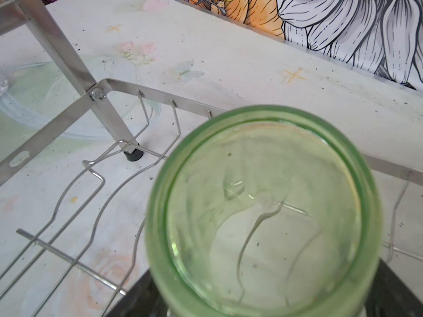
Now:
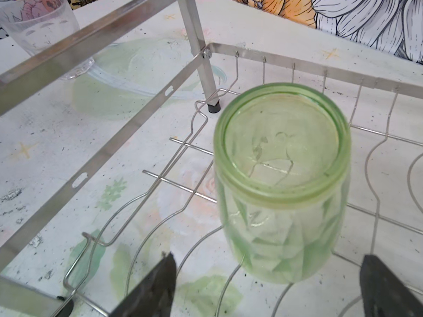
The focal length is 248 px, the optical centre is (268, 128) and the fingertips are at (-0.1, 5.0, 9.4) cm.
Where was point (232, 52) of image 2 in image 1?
[134, 91]
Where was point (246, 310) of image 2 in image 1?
out of view
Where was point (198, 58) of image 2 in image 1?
[84, 100]
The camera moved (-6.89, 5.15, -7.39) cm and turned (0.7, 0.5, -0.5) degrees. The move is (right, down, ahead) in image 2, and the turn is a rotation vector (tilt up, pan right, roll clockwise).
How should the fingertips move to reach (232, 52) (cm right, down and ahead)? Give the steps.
Match in image 1: (134, 91)
Lens distortion: small
Without the rotation = (134, 91) rotated by (-0.7, -0.5, 0.5) degrees = (132, 93)
Disparity in x = 132 - 232 = -100 px
Pixels from centre = 132 - 268 = -136 px
Depth = (focal length * move right - pixels from centre * move ahead) / disparity = (248 * (-6.89) - (-136) * (-7.39)) / (-100) = (-1708.72 - 1005.04) / (-100) = -2713.76 / (-100) = 27.1 cm
Right of the camera ~ -4.0 cm
Down from the camera ~ -7.8 cm
Offset = (right, down, depth) - fingertips = (-4.0, -7.8, 27.1) - (-0.1, 5.0, 9.4) = (-3.9, -12.8, 17.7) cm
Is that point where the fingertips would close? no
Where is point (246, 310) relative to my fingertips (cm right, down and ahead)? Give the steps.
Match in image 1: out of view, so can't triangulate
Depth by eye ~ 19.1 cm
Right of the camera ~ -1.7 cm
Down from the camera ~ 13.0 cm
Offset = (right, down, depth) - fingertips = (-1.7, 13.0, 19.1) - (-0.1, 5.0, 9.4) = (-1.6, 8.0, 9.7) cm
Is that point where the fingertips would close? no
